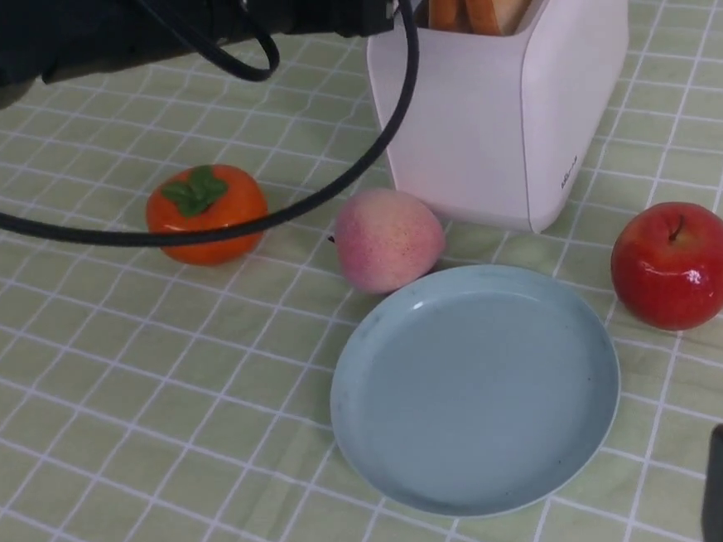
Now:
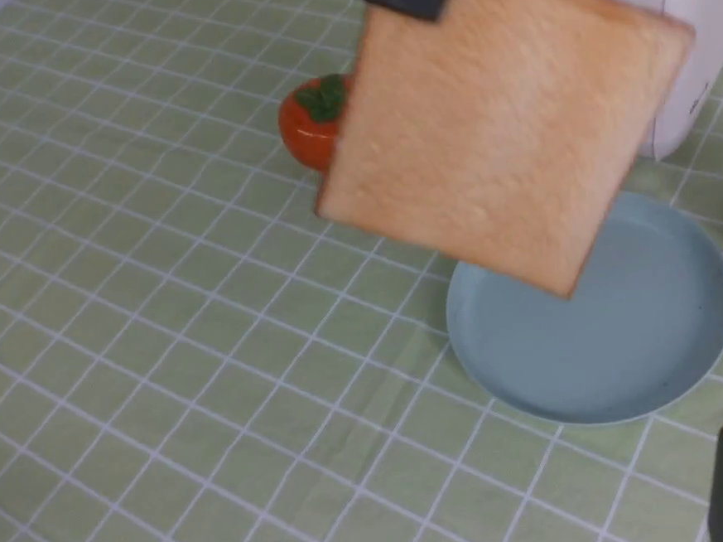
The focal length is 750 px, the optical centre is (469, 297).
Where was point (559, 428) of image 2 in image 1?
[454, 521]
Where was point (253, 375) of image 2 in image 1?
[124, 493]
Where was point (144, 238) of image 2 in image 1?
[4, 350]
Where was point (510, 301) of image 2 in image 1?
[398, 388]
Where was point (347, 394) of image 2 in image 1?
[227, 505]
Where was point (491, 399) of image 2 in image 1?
[382, 498]
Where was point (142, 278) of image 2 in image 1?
[2, 395]
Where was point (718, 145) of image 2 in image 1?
[594, 214]
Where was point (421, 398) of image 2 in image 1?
[308, 503]
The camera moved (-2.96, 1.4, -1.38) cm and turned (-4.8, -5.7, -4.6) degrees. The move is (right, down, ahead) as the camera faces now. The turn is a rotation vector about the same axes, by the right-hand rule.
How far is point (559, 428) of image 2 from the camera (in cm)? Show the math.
In image 1: (454, 521)
Lens distortion: small
Corrected for the turn = (454, 521) rotated by (4.8, 5.7, 4.6) degrees = (513, 456)
Disparity in x = 513 - 559 = -46 px
Pixels from centre = 513 - 469 = 44 px
Depth = (focal length × move right - pixels from centre × move ahead) / disparity = (750 × (-2.96) - 44 × (-1.38)) / (-46) = (-2220 - (-60.72)) / (-46) = -2159.28 / (-46) = 46.9 cm
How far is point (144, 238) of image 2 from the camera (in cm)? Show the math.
In image 1: (4, 350)
Lens distortion: small
Corrected for the turn = (4, 350) rotated by (4.8, 5.7, 4.6) degrees = (102, 253)
Disparity in x = 102 - 144 = -42 px
Pixels from centre = 102 - 469 = -367 px
Depth = (focal length × move right - pixels from centre × move ahead) / disparity = (750 × (-2.96) - (-367) × (-1.38)) / (-42) = (-2220 - 506.46) / (-42) = -2726.46 / (-42) = 64.9 cm
